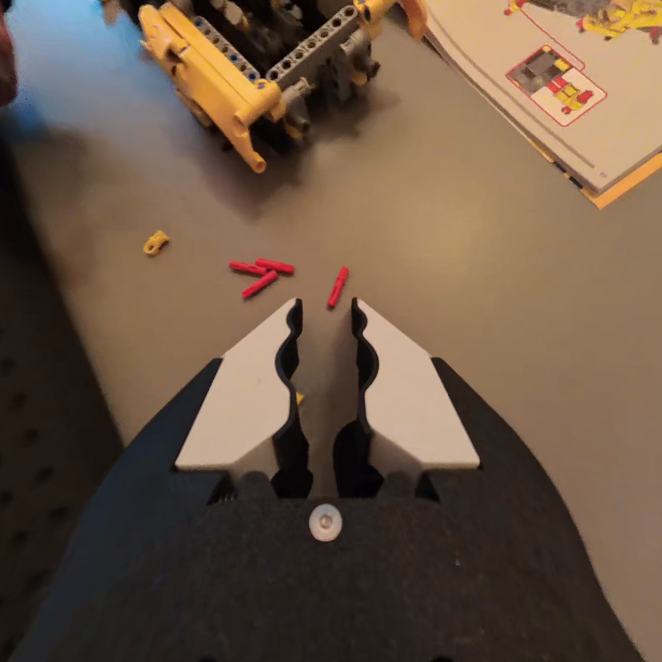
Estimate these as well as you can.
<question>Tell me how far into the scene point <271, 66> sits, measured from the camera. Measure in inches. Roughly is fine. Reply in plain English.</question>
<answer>6 inches or so.</answer>
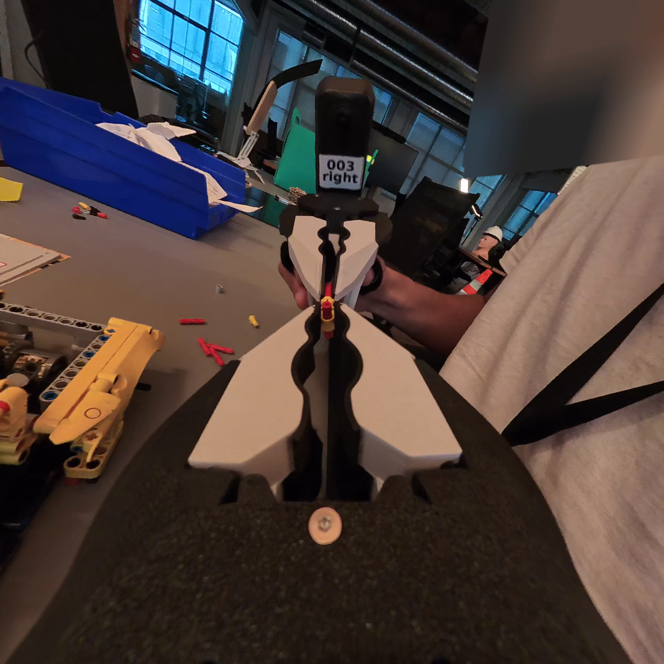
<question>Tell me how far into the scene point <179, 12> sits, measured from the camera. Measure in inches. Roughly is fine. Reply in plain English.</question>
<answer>185 inches or so.</answer>
